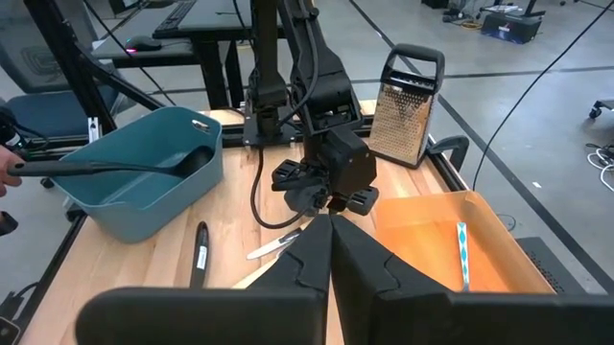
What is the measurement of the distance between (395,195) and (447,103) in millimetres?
2358

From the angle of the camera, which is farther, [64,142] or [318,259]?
[64,142]

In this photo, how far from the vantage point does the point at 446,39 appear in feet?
12.394

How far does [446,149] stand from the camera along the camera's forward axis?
2.295 ft

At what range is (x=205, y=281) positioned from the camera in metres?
0.492

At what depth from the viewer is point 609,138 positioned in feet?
7.286

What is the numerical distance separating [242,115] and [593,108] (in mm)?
2900

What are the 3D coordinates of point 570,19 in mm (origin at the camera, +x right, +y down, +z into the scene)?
(3648, -2127, 4218)

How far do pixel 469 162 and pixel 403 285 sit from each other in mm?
2271

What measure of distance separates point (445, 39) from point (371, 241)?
173.39 inches

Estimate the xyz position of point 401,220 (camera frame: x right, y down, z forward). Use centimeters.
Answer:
(17.5, 8.3, 55.9)

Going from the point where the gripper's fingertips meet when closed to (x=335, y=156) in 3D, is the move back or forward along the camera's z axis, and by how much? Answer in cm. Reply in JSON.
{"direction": "forward", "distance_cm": 29.0}

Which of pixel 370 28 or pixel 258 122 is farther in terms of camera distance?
pixel 370 28

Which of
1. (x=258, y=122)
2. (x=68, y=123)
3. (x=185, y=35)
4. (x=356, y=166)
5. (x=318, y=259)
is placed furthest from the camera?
(x=68, y=123)

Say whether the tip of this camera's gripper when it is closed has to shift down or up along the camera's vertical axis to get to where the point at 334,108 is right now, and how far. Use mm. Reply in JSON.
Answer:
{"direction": "up", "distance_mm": 108}

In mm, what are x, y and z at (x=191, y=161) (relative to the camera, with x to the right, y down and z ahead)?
(-235, -28, 649)

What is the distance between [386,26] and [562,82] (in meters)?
2.183

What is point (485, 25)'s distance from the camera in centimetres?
385.4

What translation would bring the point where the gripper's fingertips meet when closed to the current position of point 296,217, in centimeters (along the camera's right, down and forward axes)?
(-2.2, 4.8, 38.5)

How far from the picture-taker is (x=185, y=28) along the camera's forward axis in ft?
3.354

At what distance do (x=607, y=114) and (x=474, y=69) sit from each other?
1136mm

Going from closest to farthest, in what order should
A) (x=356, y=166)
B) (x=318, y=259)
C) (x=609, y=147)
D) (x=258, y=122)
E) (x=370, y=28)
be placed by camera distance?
1. (x=318, y=259)
2. (x=356, y=166)
3. (x=258, y=122)
4. (x=609, y=147)
5. (x=370, y=28)

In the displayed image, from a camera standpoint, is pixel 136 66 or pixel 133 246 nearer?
pixel 133 246

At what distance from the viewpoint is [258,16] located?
0.539 metres

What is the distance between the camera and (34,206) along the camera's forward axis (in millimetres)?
1769

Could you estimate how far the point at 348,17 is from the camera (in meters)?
4.498

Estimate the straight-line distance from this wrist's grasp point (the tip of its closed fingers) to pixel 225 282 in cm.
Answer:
43.2
